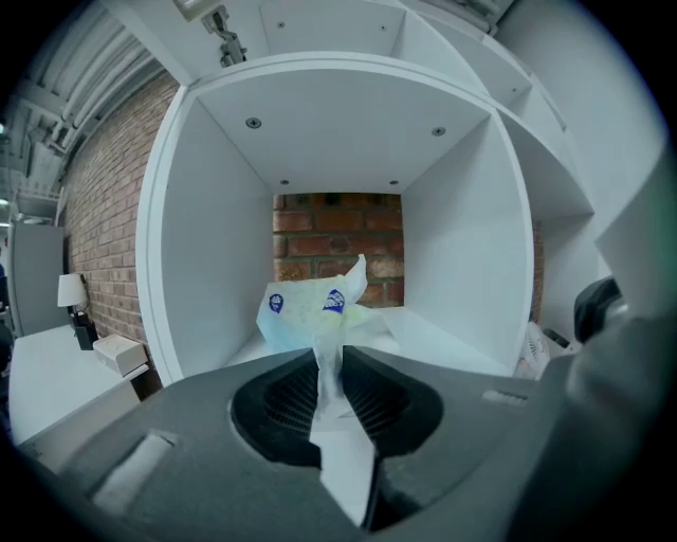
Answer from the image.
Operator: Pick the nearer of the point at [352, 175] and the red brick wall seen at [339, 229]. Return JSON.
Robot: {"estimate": "point at [352, 175]"}
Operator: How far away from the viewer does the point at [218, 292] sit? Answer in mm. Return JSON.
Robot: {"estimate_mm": 125}
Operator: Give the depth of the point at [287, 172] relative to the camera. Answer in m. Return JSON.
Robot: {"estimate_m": 0.208}
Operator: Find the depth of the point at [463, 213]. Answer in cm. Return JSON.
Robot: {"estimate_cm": 14.5}
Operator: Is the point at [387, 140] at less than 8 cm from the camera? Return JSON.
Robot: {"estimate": false}
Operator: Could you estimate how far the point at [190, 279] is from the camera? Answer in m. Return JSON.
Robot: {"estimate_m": 0.093}
